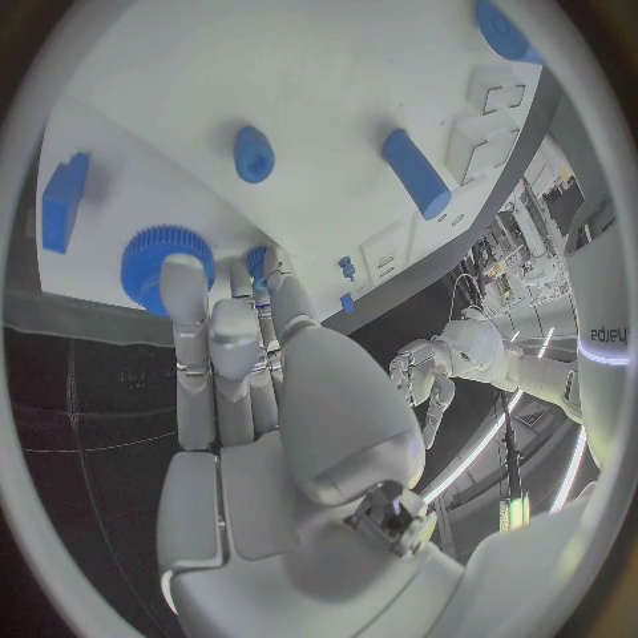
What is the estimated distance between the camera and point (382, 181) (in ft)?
0.333

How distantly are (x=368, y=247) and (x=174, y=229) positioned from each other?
0.170 meters

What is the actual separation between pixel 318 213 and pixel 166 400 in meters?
0.723

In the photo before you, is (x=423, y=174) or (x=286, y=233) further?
(x=286, y=233)

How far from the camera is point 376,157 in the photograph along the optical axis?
0.272 ft

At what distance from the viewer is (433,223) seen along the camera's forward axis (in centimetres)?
18.1

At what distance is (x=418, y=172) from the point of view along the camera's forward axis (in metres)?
0.067

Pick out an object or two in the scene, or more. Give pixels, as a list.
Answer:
- blue gear [160,261]

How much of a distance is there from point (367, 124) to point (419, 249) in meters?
0.231

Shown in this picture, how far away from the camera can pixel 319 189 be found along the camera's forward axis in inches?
3.69

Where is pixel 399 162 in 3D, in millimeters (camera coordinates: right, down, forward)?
(45, -65, 73)

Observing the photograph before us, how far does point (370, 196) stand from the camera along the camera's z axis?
11.2cm

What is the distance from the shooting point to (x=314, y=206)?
4.16 inches

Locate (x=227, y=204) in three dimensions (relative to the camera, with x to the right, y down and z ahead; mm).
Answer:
(-45, -49, 81)

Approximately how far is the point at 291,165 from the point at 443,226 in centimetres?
23.5

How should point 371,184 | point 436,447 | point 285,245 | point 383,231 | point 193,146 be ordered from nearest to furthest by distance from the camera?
point 193,146 → point 371,184 → point 285,245 → point 383,231 → point 436,447

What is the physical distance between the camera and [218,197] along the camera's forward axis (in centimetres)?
7.6

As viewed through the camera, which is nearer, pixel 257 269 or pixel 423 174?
pixel 423 174
